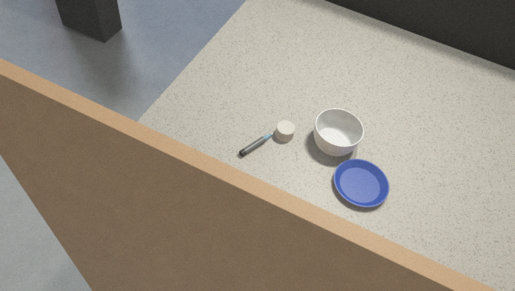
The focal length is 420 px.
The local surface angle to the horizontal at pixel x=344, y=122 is 76 degrees.
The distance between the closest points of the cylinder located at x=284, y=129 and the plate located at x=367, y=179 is 6 inches.
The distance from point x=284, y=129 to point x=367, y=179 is 10 inches.
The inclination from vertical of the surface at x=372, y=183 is 90 degrees.
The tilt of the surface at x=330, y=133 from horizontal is 0 degrees.
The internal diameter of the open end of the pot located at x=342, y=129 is 5 inches.
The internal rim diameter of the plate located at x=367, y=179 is 5 inches.
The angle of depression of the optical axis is 53 degrees.
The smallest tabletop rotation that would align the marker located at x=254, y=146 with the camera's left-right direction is 42 degrees.
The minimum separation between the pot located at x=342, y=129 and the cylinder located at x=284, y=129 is 2 inches.
